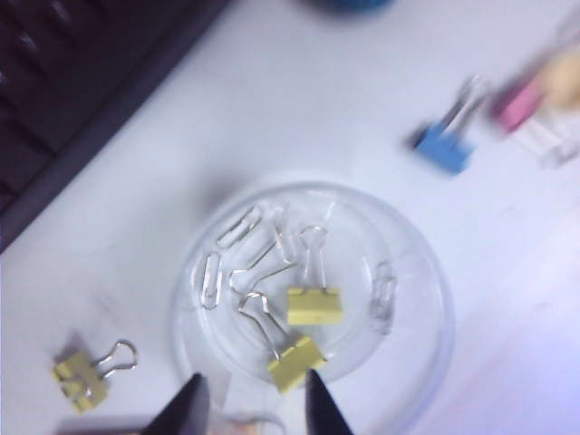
Please tell me the depth of pixel (185, 363) as seen from the camera. (in centimetres) Just the number. 20.1
Please tell me the depth of pixel (391, 347) as seen from the camera. (in centimetres) Just the number. 20.9
Please tell me the depth of pixel (31, 267) as seen from the camera. (in centimetres) Just the number. 19.7
Please tell me the depth of pixel (313, 329) as seen from the camera. (in centimetres) Just the number. 20.5
Please tell me the depth of pixel (147, 376) as seen from the camera. (in centimetres) Just the number. 20.0
